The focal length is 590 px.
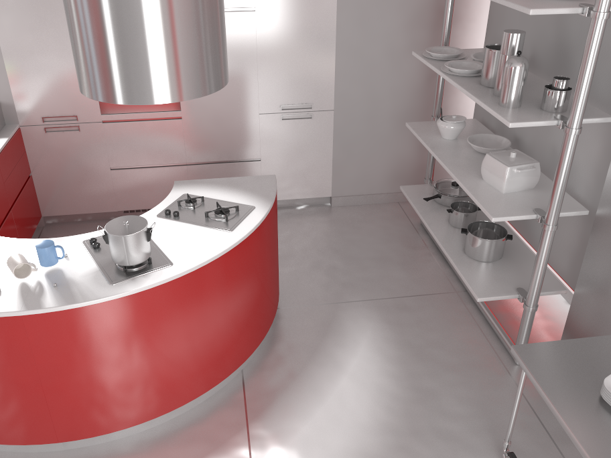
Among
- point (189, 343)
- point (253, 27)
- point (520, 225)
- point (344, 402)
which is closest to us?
point (189, 343)

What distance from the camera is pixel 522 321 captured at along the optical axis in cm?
332

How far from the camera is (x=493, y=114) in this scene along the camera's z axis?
2.97 metres

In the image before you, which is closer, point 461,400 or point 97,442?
point 97,442

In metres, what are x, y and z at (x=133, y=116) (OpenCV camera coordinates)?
(-1.31, -0.86, 4.52)

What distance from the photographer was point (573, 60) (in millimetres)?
3251

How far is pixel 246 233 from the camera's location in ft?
9.86

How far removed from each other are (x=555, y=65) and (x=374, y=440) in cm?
231

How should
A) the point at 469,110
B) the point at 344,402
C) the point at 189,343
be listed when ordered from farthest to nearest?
the point at 469,110, the point at 344,402, the point at 189,343

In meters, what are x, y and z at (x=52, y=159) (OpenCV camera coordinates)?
(-1.97, -0.54, 4.59)

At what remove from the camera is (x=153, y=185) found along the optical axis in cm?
482

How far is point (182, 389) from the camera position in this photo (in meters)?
2.99

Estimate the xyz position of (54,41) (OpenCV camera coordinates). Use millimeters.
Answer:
(-1775, -1324, 4176)

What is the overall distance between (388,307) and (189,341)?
59.7 inches

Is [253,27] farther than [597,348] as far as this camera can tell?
Yes

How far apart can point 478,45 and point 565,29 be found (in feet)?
4.68

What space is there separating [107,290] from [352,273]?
2.08 meters

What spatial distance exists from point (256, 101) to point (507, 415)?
286 cm

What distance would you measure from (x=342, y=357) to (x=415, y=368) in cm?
42

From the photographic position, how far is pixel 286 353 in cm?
353

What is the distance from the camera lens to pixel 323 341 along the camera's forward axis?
3620mm

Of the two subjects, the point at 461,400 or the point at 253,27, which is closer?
the point at 461,400

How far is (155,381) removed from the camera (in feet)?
9.37
